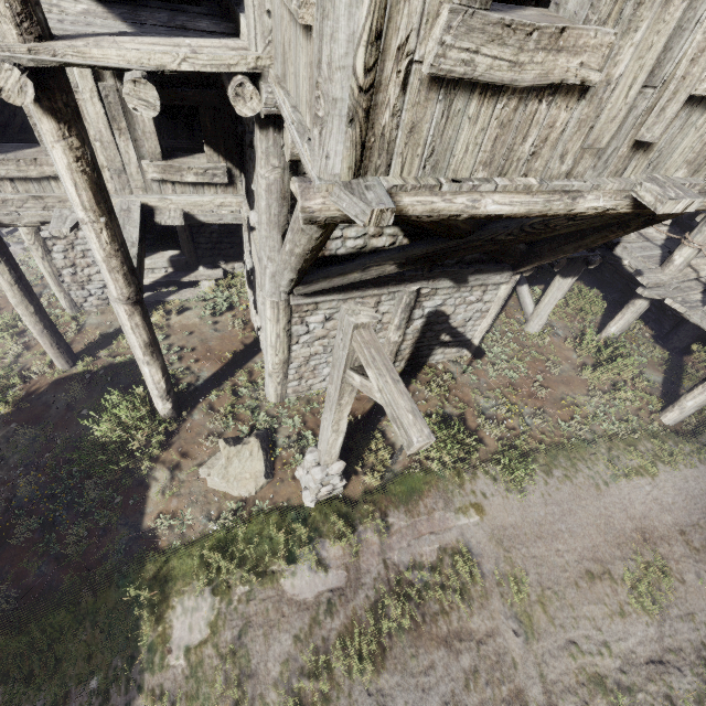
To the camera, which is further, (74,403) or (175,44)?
(74,403)

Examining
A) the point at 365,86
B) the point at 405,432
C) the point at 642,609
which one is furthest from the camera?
the point at 642,609

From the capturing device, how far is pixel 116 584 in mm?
5852

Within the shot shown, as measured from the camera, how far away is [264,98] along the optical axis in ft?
11.6

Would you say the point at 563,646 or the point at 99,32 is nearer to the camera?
the point at 99,32

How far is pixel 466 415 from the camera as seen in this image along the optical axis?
27.1 feet

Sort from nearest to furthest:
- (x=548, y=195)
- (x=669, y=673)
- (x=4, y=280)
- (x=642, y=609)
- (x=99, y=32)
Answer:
(x=548, y=195)
(x=99, y=32)
(x=669, y=673)
(x=642, y=609)
(x=4, y=280)

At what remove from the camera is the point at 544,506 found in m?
6.89

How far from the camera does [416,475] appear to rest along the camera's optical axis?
721 centimetres

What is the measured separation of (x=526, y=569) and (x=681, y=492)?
3.96 m

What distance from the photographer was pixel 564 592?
6.05 m

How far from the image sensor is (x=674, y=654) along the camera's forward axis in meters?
5.64

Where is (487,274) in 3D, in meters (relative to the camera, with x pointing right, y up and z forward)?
(2.64, 1.56, 6.96)

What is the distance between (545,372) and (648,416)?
2529mm

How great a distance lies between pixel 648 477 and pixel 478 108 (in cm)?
847

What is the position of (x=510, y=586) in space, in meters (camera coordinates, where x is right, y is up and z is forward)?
(2.68, -3.98, 6.02)

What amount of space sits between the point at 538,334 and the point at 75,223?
10.9 meters

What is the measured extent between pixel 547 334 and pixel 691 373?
3949mm

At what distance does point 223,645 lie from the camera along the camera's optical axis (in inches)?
210

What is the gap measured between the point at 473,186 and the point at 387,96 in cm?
97

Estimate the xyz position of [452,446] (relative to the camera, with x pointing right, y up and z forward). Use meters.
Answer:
(2.12, -1.98, 7.49)

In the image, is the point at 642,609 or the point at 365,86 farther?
the point at 642,609

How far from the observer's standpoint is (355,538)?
6.28 meters
